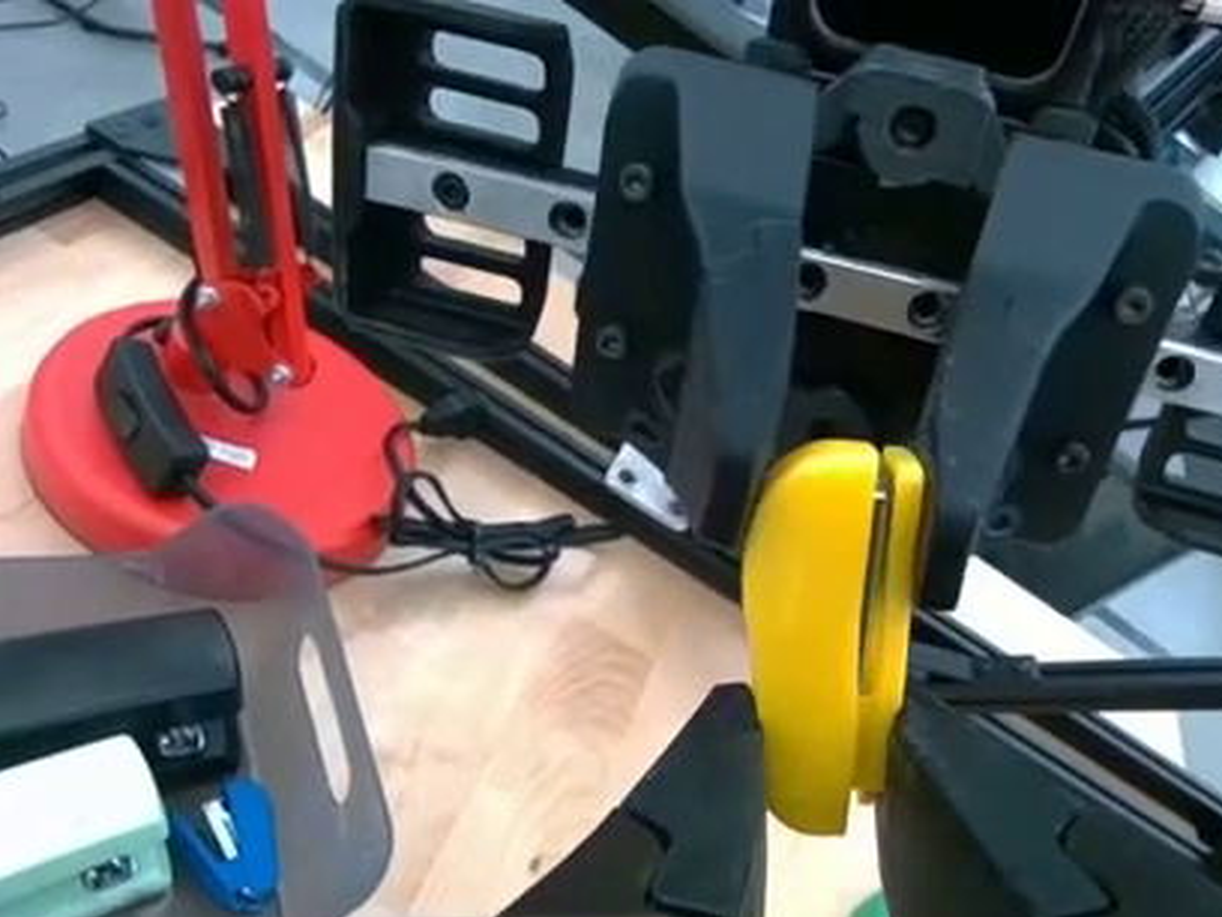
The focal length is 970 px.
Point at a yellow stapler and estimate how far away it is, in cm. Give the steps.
Location: (828, 630)
Opposite edges: (798, 830), (847, 437)
Apparent size = √((847 - 798)² + (830 - 437)²) = 396 px
Real size ≈ 4.1 cm
Distance from the camera = focal length × real size / apparent size = 970 × 4.1 / 396 = 10.0 cm
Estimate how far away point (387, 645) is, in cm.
40.0
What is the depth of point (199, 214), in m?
0.349
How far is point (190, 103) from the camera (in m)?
0.327
